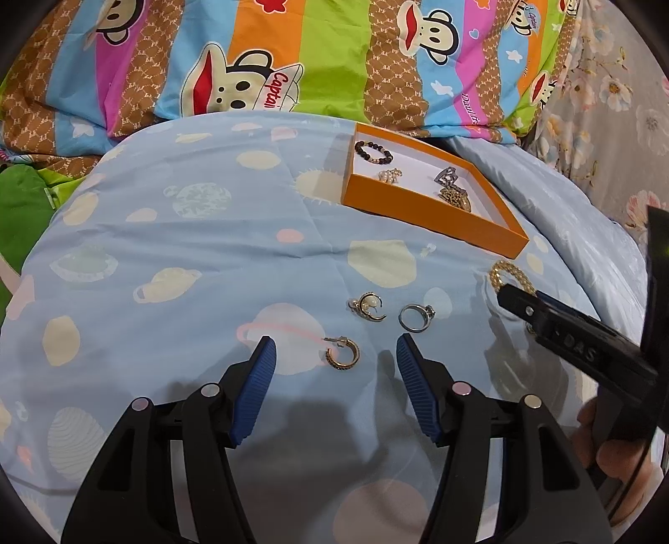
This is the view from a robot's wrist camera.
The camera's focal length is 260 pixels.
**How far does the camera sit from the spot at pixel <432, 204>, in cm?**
Its depth is about 21.1cm.

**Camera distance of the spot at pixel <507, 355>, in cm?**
That's 15.2cm.

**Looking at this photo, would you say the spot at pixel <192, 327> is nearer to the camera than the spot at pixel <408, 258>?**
yep

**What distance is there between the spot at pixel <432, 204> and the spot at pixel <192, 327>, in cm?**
roughly 20.7cm

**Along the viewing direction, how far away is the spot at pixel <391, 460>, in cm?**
Its depth is about 9.8cm.

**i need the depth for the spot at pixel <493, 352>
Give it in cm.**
Looks like 15.2cm.

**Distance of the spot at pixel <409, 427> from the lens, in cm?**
Maybe 11.0cm.

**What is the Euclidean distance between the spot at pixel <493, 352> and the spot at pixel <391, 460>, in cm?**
The distance is about 10.7cm.

